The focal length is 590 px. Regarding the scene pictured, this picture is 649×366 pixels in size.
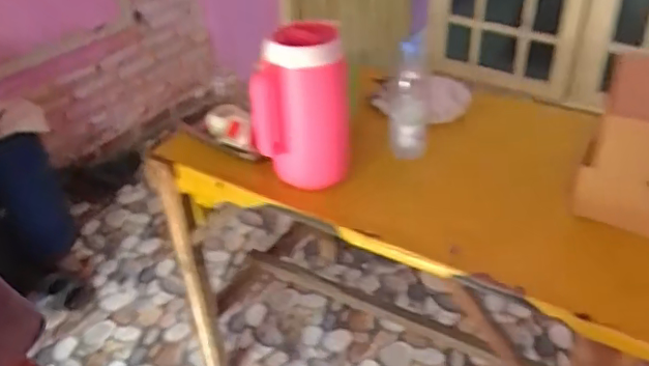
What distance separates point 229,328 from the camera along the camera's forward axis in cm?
180.9

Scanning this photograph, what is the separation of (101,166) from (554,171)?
1846mm

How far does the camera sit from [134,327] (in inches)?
72.31

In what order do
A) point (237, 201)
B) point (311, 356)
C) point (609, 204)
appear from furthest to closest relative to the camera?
point (311, 356)
point (237, 201)
point (609, 204)

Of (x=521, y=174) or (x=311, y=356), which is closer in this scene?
(x=521, y=174)

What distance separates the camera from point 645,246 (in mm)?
987

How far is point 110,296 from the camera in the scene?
198.5 cm

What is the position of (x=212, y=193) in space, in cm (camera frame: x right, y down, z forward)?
(-22.3, 2.1, 118.0)

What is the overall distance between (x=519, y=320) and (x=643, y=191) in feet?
3.298

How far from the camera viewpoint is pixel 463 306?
1.808 m

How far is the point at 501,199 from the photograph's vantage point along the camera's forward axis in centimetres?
112.8

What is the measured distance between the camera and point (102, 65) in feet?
7.612

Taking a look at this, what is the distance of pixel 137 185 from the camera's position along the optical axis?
2377 mm

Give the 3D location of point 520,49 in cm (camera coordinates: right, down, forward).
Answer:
(89.2, -60.9, 269.8)

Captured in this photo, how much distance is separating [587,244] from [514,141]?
22.5cm

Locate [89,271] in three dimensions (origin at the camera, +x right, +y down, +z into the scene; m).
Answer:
(-0.820, 0.307, 2.058)

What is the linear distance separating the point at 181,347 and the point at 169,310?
0.221m

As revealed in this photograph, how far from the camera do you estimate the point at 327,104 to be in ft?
3.343

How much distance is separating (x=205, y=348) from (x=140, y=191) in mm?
974

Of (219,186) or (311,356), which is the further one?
(311,356)

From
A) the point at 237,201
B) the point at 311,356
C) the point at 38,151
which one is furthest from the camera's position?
the point at 38,151

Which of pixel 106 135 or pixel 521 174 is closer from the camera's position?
pixel 521 174

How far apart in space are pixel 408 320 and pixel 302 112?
2.418ft
